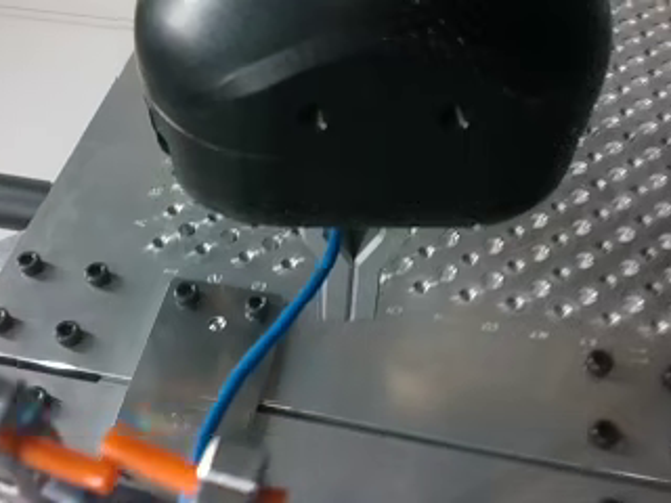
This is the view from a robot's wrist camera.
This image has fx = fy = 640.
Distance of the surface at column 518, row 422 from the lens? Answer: 25.0 centimeters.
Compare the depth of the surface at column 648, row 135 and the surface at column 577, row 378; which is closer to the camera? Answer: The surface at column 577, row 378.
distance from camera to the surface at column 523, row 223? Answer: 31.2 centimeters.
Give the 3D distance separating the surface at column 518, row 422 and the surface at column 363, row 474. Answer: 6.5 centimeters.
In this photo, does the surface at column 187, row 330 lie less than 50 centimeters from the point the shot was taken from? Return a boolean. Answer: True
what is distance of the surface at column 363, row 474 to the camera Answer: 23.3 centimeters.
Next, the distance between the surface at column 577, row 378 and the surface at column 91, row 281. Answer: 20.8 centimeters.
